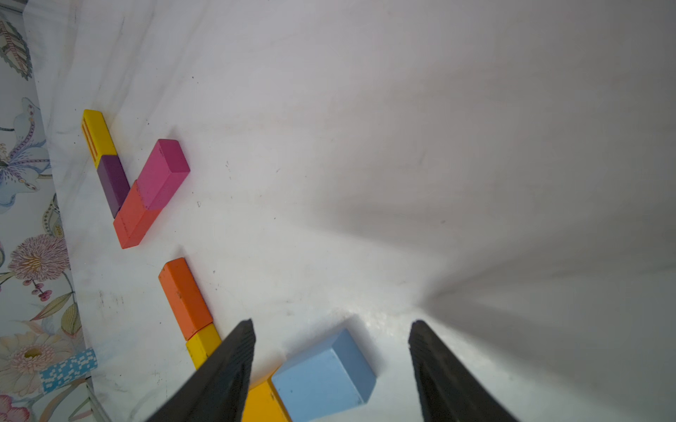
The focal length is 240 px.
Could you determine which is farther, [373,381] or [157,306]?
[157,306]

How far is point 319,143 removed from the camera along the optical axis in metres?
0.12

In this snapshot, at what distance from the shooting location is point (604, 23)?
2.60 inches

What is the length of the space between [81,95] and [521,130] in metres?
0.45

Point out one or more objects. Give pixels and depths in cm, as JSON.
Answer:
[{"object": "light blue block", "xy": [321, 377], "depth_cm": 12.2}]

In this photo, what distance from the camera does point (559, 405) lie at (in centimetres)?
8.4

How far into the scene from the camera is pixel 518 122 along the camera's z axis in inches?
3.10

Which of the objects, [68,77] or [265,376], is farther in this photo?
[68,77]

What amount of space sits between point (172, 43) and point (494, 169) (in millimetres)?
224

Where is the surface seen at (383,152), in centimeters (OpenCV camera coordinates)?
(2.3, -2.1, 10.4)

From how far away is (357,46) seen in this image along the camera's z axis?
0.339 feet

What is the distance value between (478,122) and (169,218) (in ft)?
0.79

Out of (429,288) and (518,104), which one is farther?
(429,288)

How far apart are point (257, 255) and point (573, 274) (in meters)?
0.15

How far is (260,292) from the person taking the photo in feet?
0.53

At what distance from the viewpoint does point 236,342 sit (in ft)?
0.27

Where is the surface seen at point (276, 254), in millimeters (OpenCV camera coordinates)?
(-33, 30, 148)

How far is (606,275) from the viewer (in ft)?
0.24
